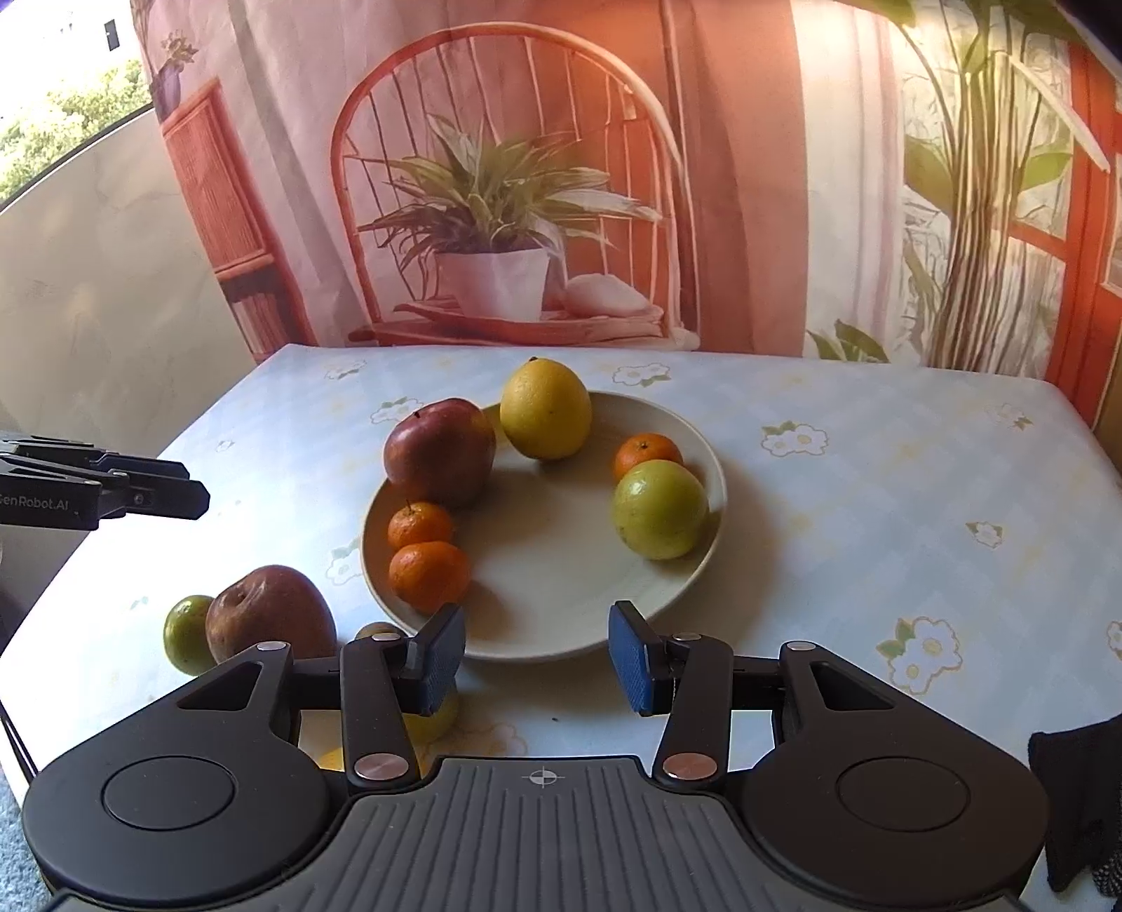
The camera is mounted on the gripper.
1. After img = np.flipud(img), which side of the green fruit near (660,508) is the red apple near (438,454) on, left or right?
left
2. Would a robot that believes the green fruit near (660,508) is further left than the red apple near (438,454) in this view be mistaken?
yes
